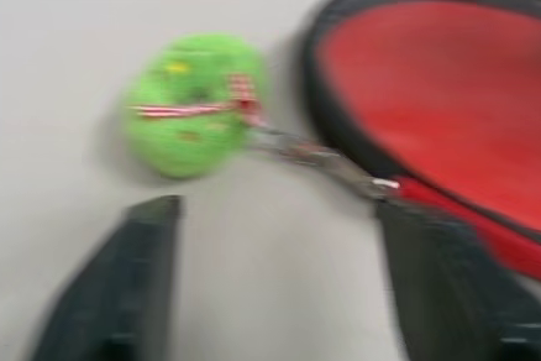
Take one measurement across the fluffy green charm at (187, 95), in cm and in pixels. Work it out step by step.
Actual size ≈ 5.3 cm
Endpoints: (150, 63), (244, 144)
Size in the image = √((244 - 150)² + (144 - 63)²) = 124 px
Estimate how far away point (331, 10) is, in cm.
24.7
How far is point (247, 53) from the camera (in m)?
0.209
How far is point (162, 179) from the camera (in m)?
0.190
